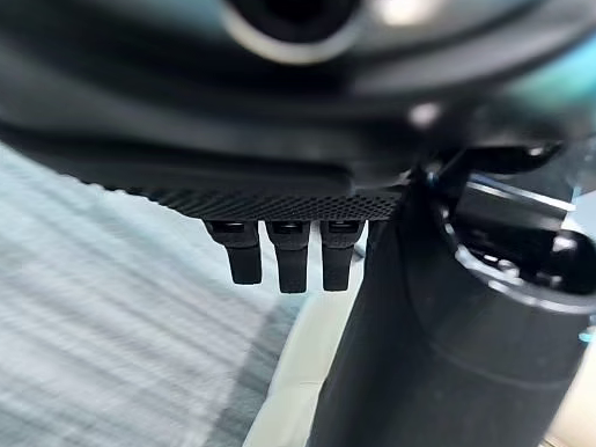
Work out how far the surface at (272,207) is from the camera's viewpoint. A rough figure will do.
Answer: ~9 cm
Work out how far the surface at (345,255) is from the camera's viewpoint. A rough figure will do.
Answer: ~15 cm
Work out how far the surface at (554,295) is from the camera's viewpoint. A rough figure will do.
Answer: ~5 cm
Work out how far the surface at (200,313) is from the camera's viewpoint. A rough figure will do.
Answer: ~71 cm
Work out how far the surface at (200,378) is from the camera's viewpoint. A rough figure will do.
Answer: ~66 cm
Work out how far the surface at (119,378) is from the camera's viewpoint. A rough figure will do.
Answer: ~60 cm
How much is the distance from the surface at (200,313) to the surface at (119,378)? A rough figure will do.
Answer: ~17 cm
